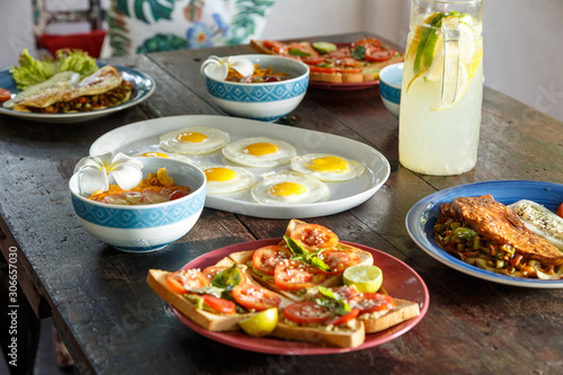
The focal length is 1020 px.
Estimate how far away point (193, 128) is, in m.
1.344
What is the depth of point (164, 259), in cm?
106.8
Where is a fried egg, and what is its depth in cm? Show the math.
Pixel: (289, 189)
Edges: (251, 189), (329, 190)
Size in the image = √((329 − 251)² + (190 − 189)²) = 78 px
Actual size ≈ 8.9 cm
Depth = focal length × actual size ÷ size in the image = 1020 × 8.9 ÷ 78 = 116.4 cm
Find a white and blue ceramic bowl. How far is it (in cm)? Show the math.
Pixel: (144, 216)
Edges: (85, 228), (204, 195)
Size in the image = √((204 − 85)² + (228 − 195)²) = 123 px
Actual size ≈ 12.6 cm
Depth = focal length × actual size ÷ size in the image = 1020 × 12.6 ÷ 123 = 104.5 cm
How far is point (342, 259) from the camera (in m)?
0.997
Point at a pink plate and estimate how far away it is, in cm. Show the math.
Pixel: (391, 284)
Edges: (177, 315), (429, 297)
Size in the image = √((429 − 177)² + (315 − 297)²) = 253 px
Actual size ≈ 24.0 cm
Depth = focal length × actual size ÷ size in the image = 1020 × 24.0 ÷ 253 = 96.8 cm
